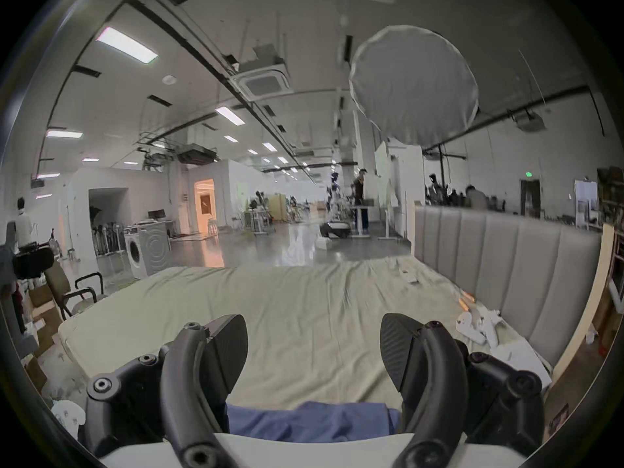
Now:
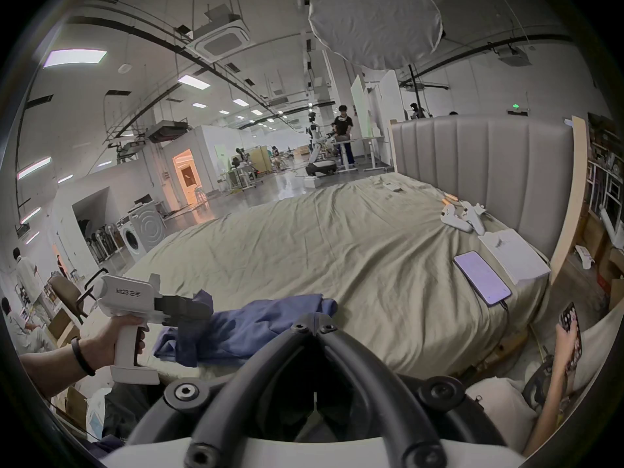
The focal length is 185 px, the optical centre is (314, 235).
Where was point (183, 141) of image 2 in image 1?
[208, 170]
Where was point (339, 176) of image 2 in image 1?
[352, 241]
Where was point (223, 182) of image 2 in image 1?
[237, 220]
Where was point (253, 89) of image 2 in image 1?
[283, 136]
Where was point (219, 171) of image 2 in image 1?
[236, 209]
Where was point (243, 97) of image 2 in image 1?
[272, 142]
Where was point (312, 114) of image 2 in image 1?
[335, 174]
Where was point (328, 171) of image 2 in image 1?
[341, 234]
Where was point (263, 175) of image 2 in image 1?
[277, 223]
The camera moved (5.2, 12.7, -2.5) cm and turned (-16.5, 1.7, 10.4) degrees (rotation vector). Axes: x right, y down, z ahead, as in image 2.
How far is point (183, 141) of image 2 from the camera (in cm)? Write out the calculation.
In image 1: (208, 170)
Lens distortion: too large to triangulate
Estimated depth ≈ 566.5 cm
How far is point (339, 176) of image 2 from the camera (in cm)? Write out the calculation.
In image 1: (352, 241)
Lens distortion: small
With the camera's turn undone = (352, 241) rotated by (16.5, -1.7, -10.4) degrees = (343, 180)
Disparity in x = 343 − 339 = 4 px, too small to triangulate
Estimated depth ≈ 388.5 cm
